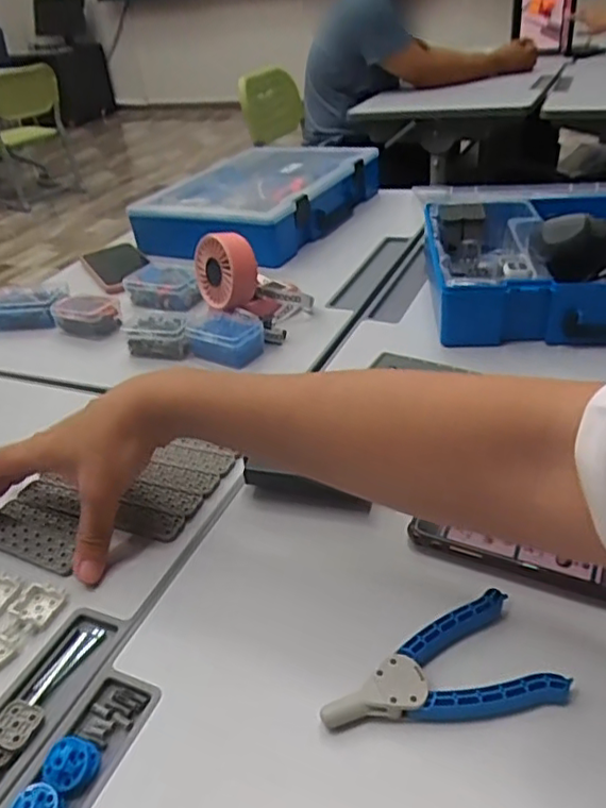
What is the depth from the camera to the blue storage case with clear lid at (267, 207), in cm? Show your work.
Edges: (129, 205), (358, 205)
Physical size parallel to the image plane ~ 36.4 cm
Size in the image = 358 - 129 = 229 px
Focal length ~ 650 px
Depth = focal length * physical size / size in the image = 650 * 36.4 / 229 = 103.3 cm
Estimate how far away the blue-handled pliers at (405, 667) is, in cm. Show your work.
Edges: (326, 727), (570, 678)
Physical size parallel to the image plane ~ 13.8 cm
Size in the image = sqrt((570 - 326)**2 + (727 - 678)**2) = 249 px
Depth = focal length * physical size / size in the image = 650 * 13.8 / 249 = 36.0 cm
